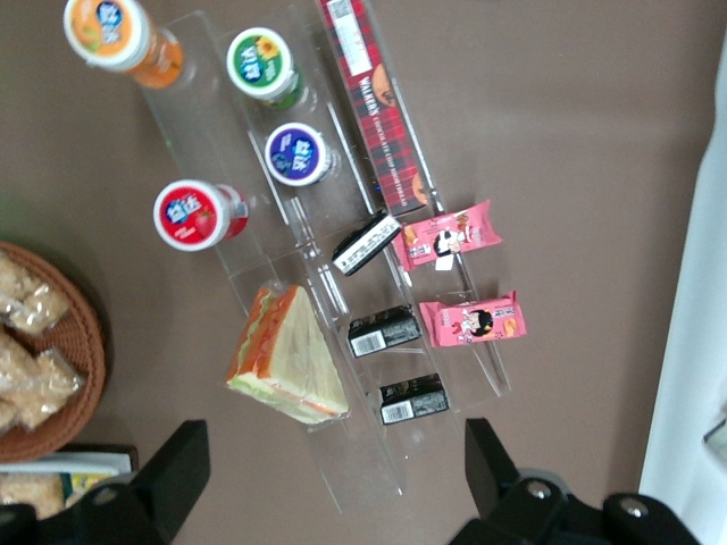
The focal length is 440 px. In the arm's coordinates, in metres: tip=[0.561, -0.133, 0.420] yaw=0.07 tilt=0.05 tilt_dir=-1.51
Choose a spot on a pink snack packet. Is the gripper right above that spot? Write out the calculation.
Pink snack packet: at (495, 318)
Spot straight below the gripper: (362, 256)
Error right in the image ≈ 0.159 m
Error up in the image ≈ -0.069 m
Image right, in the arm's axes = (cos(yaw), sin(yaw)) = (cos(0.07), sin(0.07)) = (0.998, 0.070)
Image up, in the arm's axes = (-sin(yaw), cos(yaw)) = (-0.070, 0.998)
Move = error right * image right + error up * image up = 0.159 * (0.998, 0.070) + (-0.069) * (-0.070, 0.998) = (0.164, -0.058) m
New position = tip + move = (0.561, -0.133) + (0.164, -0.058) = (0.725, -0.191) m
Distance to move = sqrt(0.164^2 + (-0.058)^2) = 0.174 m
Lined up (within 0.02 m)? 0.174 >= 0.02, so no
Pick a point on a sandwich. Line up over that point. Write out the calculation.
Sandwich: at (284, 368)
Spot straight below the gripper: (362, 256)
Error right in the image ≈ -0.059 m
Error up in the image ≈ -0.054 m
Image right, in the arm's axes = (cos(yaw), sin(yaw)) = (cos(0.07), sin(0.07)) = (0.998, 0.070)
Image up, in the arm's axes = (-sin(yaw), cos(yaw)) = (-0.070, 0.998)
Move = error right * image right + error up * image up = -0.059 * (0.998, 0.070) + (-0.054) * (-0.070, 0.998) = (-0.055, -0.058) m
New position = tip + move = (0.561, -0.133) + (-0.055, -0.058) = (0.506, -0.191) m
Distance to move = sqrt((-0.055)^2 + (-0.058)^2) = 0.080 m
Already lined up (within 0.02 m)? 0.080 >= 0.02, so no
